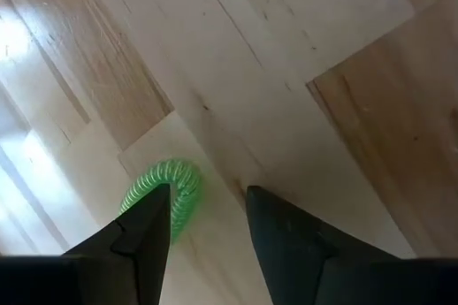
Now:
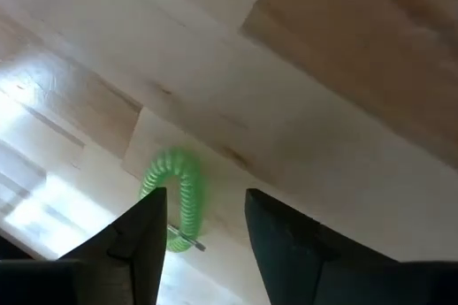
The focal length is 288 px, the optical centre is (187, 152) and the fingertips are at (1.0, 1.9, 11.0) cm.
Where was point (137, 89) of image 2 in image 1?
[177, 92]
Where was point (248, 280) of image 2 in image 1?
out of view
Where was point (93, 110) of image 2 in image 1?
[119, 91]
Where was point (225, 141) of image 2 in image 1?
[238, 174]
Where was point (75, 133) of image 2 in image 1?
[86, 104]
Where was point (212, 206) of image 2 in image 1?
[193, 230]
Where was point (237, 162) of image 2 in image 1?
[239, 198]
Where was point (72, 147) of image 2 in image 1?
[74, 116]
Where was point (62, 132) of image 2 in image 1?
[71, 97]
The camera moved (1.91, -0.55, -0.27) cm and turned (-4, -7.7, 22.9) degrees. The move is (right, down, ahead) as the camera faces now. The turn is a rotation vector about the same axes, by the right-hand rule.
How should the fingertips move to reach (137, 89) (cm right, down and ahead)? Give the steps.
Same point in image 1: (177, 92)
Lens distortion: small
With the camera's turn undone = (177, 92) rotated by (4, 7.7, -22.9) degrees = (188, 72)
Disparity in x = 188 - 137 = 51 px
Pixels from centre = 188 - 187 = 1 px
Depth = (focal length × move right - pixels from centre × move ahead) / disparity = (288 × 1.91 - 1 × (-0.27)) / 51 = (550.08 - (-0.27)) / 51 = 550.35 / 51 = 10.8 cm
Right of the camera = (x - centre x) × depth / focal length = (137 - 187) × 10.8 / 288 = -1.9 cm
Down from the camera = (y - centre y) × depth / focal length = (89 - 152) × 10.8 / 288 = -2.4 cm
Offset = (right, down, depth) - fingertips = (-1.9, -2.4, 10.8) - (1.0, 1.9, 11.0) = (-2.9, -4.3, -0.2) cm
Between the fingers? no
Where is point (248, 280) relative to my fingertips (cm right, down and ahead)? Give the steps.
Same point in image 1: out of view, so can't triangulate
Depth ≈ 16.0 cm
Right of the camera = (x - centre x) × depth / focal length = (248 - 187) × 16.0 / 288 = 3.4 cm
Down from the camera = (y - centre y) × depth / focal length = (280 - 152) × 16.0 / 288 = 7.1 cm
Offset = (right, down, depth) - fingertips = (3.4, 7.1, 16.0) - (1.0, 1.9, 11.0) = (2.4, 5.2, 5.0) cm
Between the fingers? no
